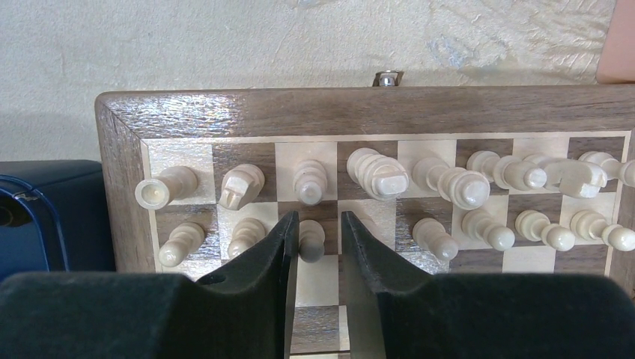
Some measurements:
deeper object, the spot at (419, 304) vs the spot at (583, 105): spot at (583, 105)
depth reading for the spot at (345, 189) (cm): 16.6
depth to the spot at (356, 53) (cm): 17.7
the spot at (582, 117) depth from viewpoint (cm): 16.6
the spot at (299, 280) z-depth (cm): 17.3
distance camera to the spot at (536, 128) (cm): 16.6
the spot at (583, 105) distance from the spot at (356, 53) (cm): 12.0
